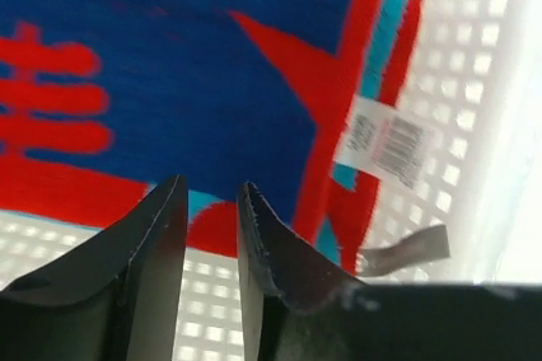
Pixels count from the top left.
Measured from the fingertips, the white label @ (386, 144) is 4 inches away.
